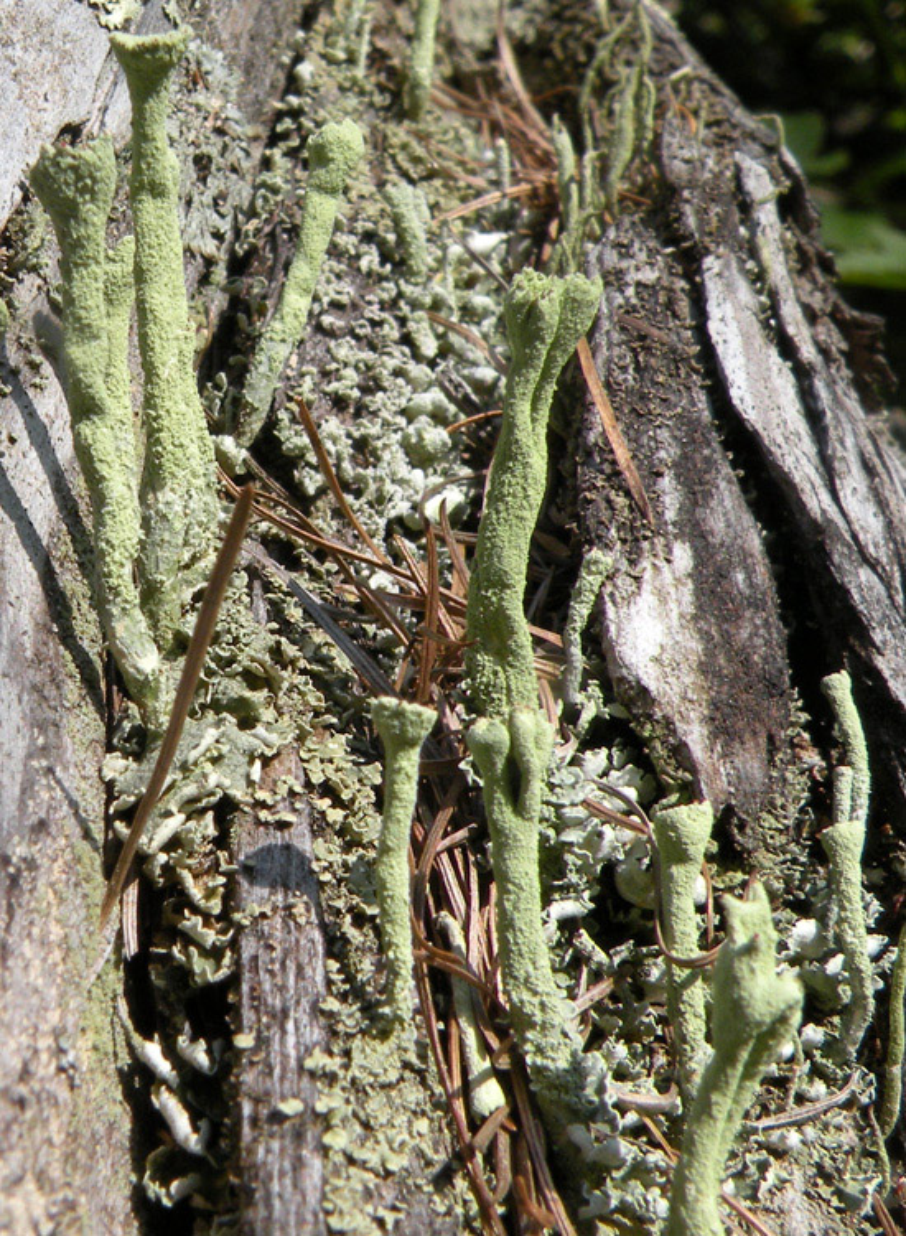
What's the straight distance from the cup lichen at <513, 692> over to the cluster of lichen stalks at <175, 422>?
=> about 2.5 centimeters
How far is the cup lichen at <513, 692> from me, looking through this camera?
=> about 8.2 centimeters
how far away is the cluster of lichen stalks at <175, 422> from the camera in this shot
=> about 8.1 centimeters
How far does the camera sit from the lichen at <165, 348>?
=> about 8.0 centimeters
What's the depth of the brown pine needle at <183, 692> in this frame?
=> about 7.4 centimeters
